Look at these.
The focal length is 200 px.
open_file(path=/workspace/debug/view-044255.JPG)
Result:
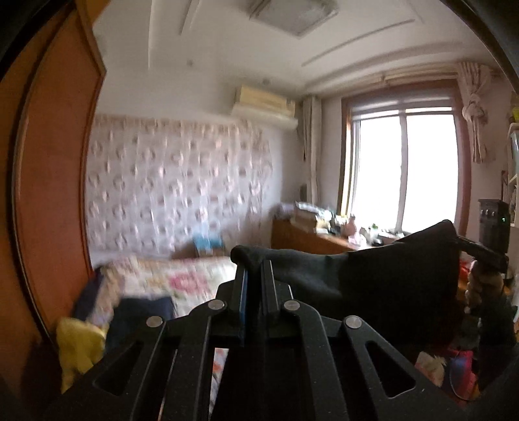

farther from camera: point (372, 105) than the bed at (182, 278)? Yes.
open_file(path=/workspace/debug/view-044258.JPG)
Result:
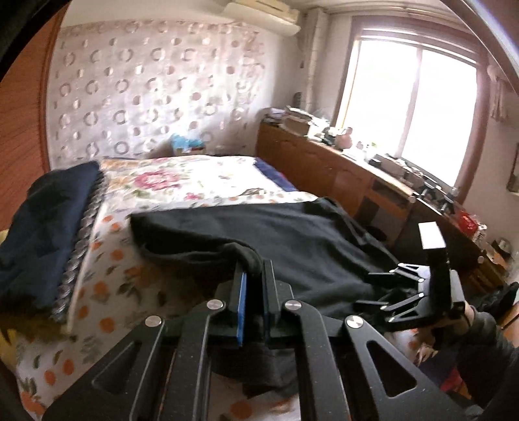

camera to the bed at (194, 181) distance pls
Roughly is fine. That's 1.1 m.
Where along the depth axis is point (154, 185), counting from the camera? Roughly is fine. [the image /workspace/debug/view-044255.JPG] Its depth is about 1.8 m.
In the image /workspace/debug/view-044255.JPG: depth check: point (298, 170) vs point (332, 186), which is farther It would be point (298, 170).
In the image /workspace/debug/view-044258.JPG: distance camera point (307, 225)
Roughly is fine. Point (307, 225) sits about 0.4 m away.
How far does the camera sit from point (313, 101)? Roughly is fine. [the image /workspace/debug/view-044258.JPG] The depth is 1.9 m.
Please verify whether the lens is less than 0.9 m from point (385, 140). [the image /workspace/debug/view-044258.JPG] No.
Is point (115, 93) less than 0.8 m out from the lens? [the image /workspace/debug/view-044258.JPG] No.
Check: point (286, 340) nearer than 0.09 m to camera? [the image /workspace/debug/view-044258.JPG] Yes.
